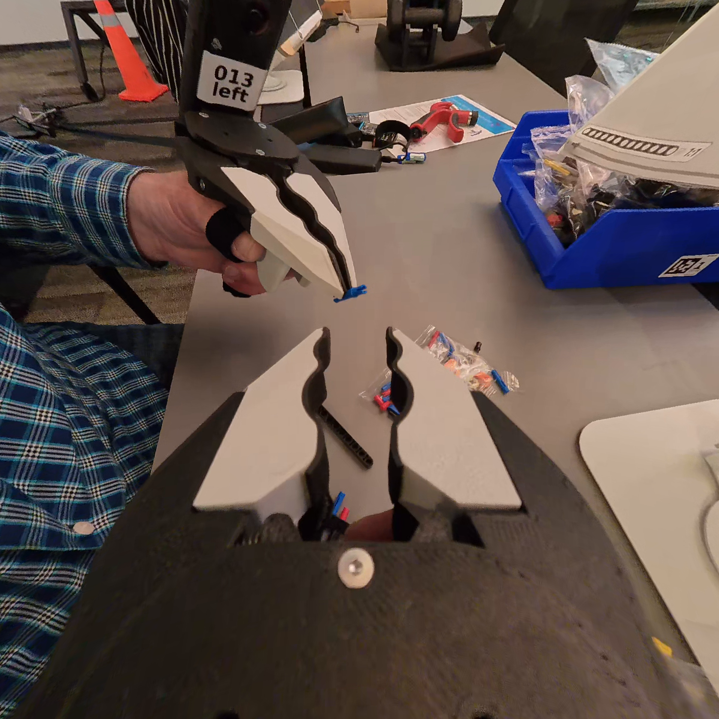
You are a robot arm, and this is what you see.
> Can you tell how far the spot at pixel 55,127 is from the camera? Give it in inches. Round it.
89 inches.
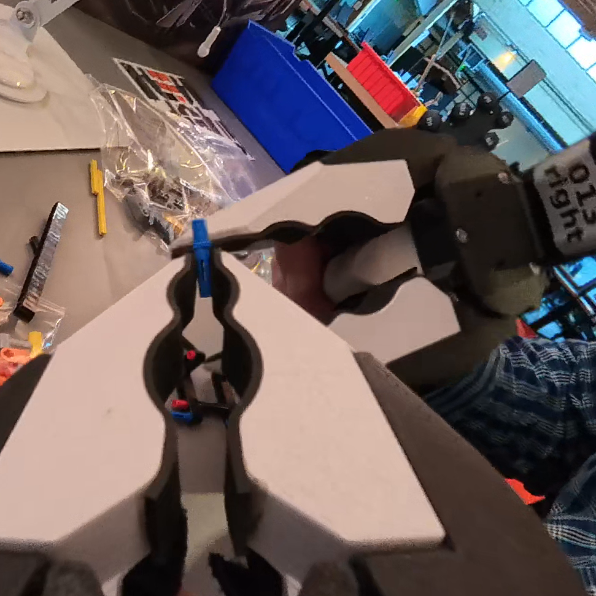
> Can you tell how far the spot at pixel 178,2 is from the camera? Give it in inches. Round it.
24 inches.
